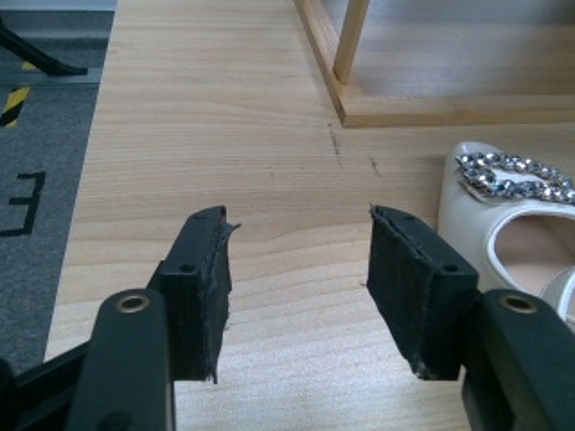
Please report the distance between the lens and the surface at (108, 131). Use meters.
0.232
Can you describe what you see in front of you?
My two black gripper fingers are over a light wooden surface, with a white shoe-like item decorated with shiny silver beads on the right, part of a wooden rack or frame at the top, and a grey floor with black and yellow striped tape on the left.
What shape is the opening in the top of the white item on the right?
Rounded, roughly oval.
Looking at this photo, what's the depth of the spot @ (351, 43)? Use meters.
0.256
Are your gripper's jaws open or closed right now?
They are open.
